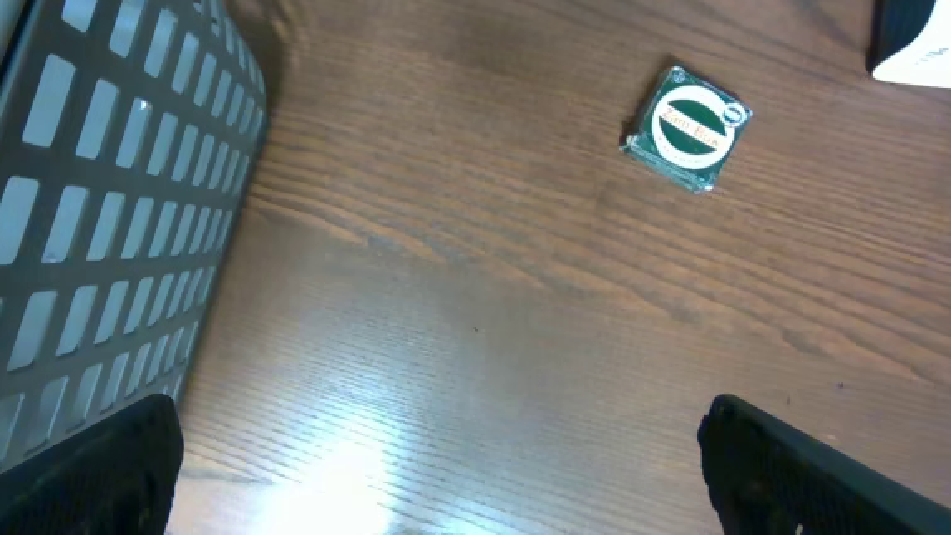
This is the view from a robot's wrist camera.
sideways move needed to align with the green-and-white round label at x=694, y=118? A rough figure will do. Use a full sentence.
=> Taken left-right from the claw, the green-and-white round label at x=694, y=118 is located 17 centimetres right.
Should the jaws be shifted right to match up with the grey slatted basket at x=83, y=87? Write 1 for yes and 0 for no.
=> 0
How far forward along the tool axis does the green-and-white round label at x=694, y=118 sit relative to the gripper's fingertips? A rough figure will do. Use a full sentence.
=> Counting only the direction the gripper points, the green-and-white round label at x=694, y=118 is ahead of the jaw tips by 29 centimetres.
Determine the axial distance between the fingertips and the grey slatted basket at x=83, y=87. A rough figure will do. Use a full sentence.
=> The gripper's remaining advance to be level with the grey slatted basket at x=83, y=87 is 10 centimetres.
